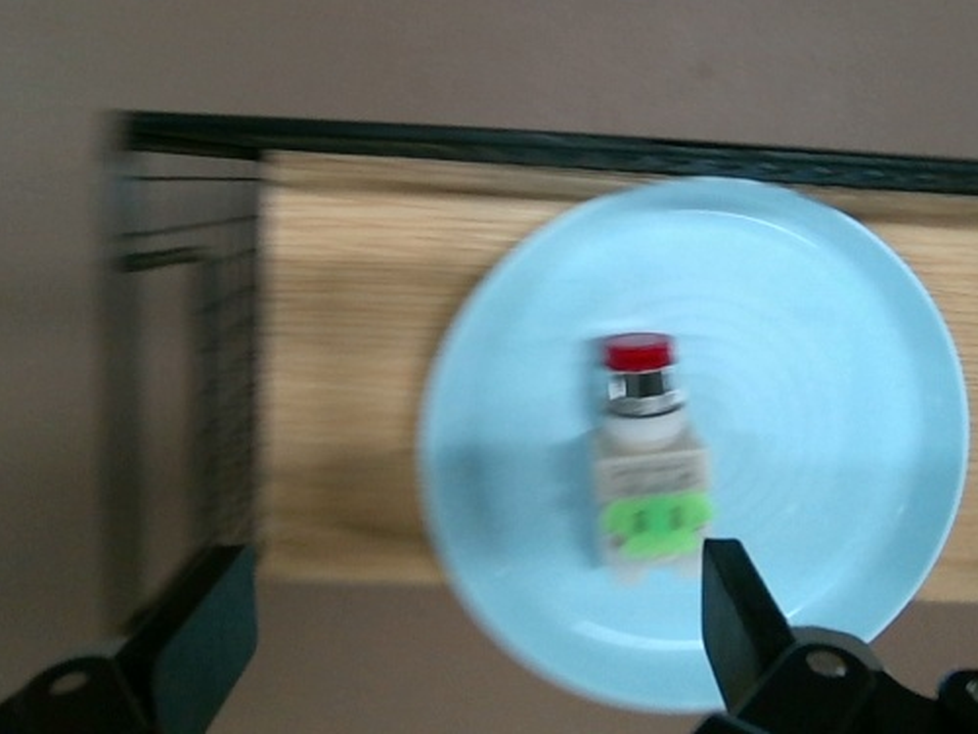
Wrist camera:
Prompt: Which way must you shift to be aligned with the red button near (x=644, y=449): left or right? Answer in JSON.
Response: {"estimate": "right"}

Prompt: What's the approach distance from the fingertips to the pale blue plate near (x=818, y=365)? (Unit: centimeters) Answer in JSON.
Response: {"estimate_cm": 11.2}

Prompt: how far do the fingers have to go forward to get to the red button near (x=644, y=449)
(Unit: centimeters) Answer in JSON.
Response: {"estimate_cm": 10.2}

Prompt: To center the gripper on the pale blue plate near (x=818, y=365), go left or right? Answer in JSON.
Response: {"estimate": "right"}

